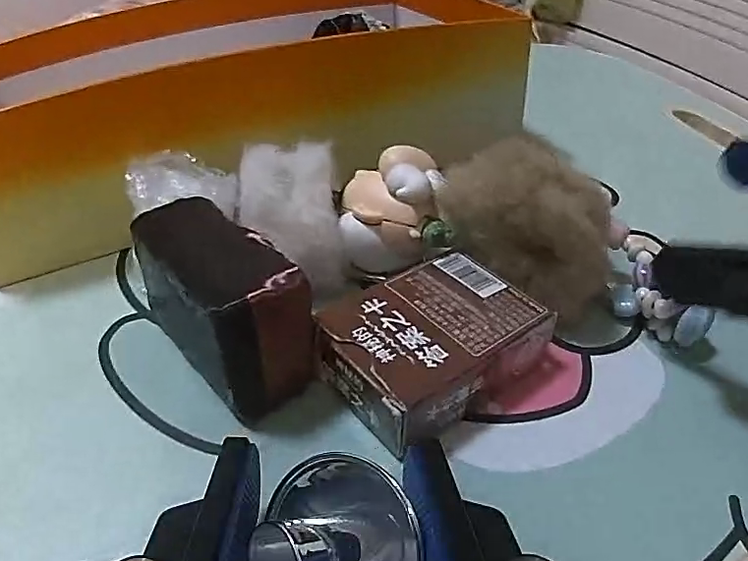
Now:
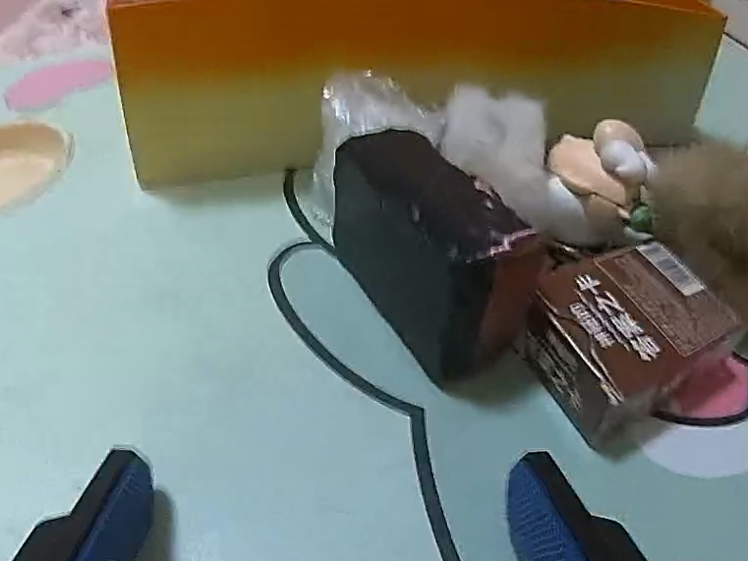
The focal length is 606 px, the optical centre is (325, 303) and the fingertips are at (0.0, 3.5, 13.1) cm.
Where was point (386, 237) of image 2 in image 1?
[174, 299]
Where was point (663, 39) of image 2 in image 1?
[468, 54]
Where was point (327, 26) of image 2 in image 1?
[138, 112]
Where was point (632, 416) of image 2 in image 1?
[437, 423]
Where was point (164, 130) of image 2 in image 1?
[5, 233]
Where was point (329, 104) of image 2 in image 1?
[133, 186]
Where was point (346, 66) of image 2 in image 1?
[154, 147]
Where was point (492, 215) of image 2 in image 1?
[260, 262]
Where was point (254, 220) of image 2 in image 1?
[89, 302]
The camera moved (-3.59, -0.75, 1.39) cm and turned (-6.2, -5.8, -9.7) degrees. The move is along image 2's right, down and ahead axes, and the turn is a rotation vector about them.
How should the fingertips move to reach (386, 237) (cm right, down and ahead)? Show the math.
In image 1: (174, 299)
Lens distortion: small
With the camera's turn undone = (174, 299) rotated by (6.2, 5.8, 9.7) degrees = (245, 214)
Shift in x = 245 − 386 = -141 px
Pixels from centre = 245 − 325 = -80 px
Depth = (focal length × move right − pixels from centre × move ahead) / shift = (606 × (-3.59) − (-80) × 1.39) / (-141) = (-2175.54 − (-111.2)) / (-141) = -2064.34 / (-141) = 14.6 cm
Right of the camera = (x − centre x) × depth / focal length = (386 − 325) × 14.6 / 606 = 1.5 cm
Down from the camera = (y − centre y) × depth / focal length = (237 − 303) × 14.6 / 606 = -1.6 cm
Offset = (right, down, depth) − fingertips = (1.5, -1.6, 14.6) − (0.0, 3.5, 13.1) = (1.5, -5.1, 1.5) cm
Would closing now pinch that exact spot? no
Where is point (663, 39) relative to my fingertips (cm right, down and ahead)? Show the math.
In image 1: (468, 54)
Lens distortion: too large to triangulate
Depth by eye ≈ 19.6 cm
Right of the camera ≈ 13.4 cm
Down from the camera ≈ -10.5 cm
Offset = (right, down, depth) − fingertips = (13.4, -10.5, 19.6) − (0.0, 3.5, 13.1) = (13.4, -14.0, 6.5) cm
Would closing now pinch that exact spot? no
